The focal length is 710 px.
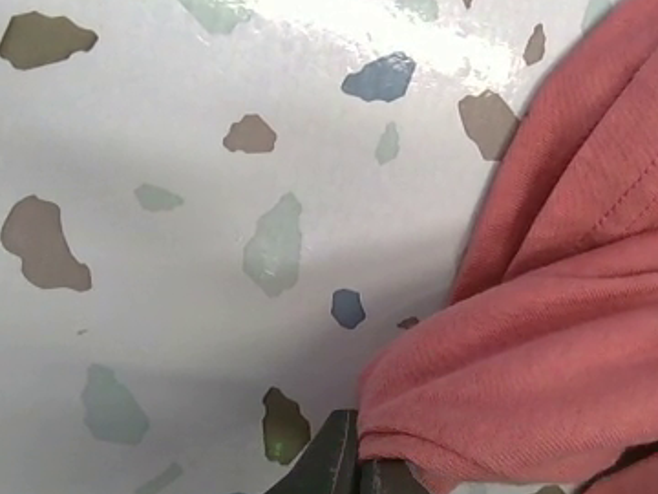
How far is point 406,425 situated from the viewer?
12.1 centimetres

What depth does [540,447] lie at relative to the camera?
12.1 cm

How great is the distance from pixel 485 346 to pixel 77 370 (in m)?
0.080

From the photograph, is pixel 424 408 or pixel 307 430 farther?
pixel 307 430

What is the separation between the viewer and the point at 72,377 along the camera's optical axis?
143 mm

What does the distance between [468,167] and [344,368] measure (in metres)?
0.053

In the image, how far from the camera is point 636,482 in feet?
0.581

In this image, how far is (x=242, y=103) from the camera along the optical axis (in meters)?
0.141

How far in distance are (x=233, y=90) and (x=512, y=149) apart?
0.062 meters

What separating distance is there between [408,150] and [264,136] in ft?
0.102

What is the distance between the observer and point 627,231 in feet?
0.501

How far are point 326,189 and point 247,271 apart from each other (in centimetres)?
2.3

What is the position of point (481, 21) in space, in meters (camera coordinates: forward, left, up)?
(0.152, -0.032, 0.047)

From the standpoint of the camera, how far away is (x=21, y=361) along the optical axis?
14.0 centimetres

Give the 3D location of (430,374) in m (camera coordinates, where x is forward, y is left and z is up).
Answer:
(0.134, -0.020, -0.024)

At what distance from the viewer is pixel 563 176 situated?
15.3 cm

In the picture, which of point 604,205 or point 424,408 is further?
point 604,205

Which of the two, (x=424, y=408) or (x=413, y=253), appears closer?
(x=424, y=408)

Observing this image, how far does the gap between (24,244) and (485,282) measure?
0.096 metres

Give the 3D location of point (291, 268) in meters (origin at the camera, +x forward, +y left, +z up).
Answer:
(0.152, 0.008, -0.005)

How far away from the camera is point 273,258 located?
15.0cm
